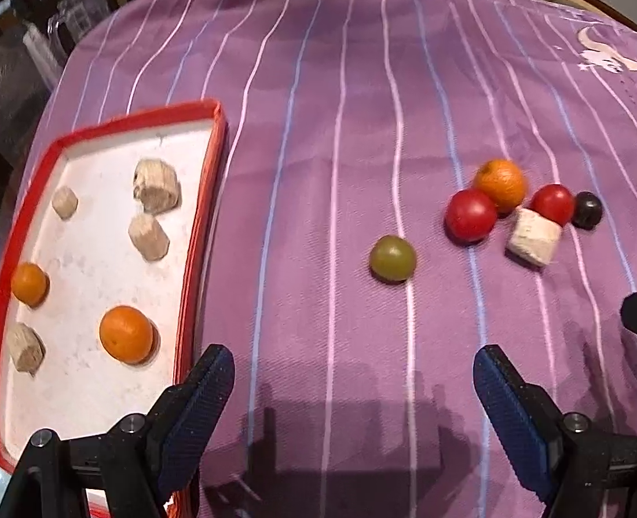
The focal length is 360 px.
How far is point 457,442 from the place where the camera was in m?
0.161

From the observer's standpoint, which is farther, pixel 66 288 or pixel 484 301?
pixel 66 288

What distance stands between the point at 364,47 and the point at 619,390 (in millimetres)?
373

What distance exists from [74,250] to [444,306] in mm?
282

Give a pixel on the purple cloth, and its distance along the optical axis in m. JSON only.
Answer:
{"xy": [356, 104], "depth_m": 0.272}

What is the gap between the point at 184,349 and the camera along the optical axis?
180 mm

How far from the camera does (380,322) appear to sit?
0.197 m

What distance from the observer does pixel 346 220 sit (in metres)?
0.228

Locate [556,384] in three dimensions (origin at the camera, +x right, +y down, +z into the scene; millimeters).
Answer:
(136, 74, 164)

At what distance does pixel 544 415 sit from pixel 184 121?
310mm

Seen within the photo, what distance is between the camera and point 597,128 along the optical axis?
9.60 inches

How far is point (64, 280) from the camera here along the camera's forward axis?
0.234 meters

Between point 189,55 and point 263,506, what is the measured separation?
0.394 m

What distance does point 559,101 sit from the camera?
0.261m

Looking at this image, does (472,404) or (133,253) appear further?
(133,253)

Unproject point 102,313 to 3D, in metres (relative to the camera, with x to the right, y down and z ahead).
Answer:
(-0.154, 0.038, 0.217)

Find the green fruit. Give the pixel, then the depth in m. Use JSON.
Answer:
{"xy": [392, 256], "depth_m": 0.194}

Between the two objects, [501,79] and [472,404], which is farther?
[501,79]

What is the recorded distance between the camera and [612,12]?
1.507 feet
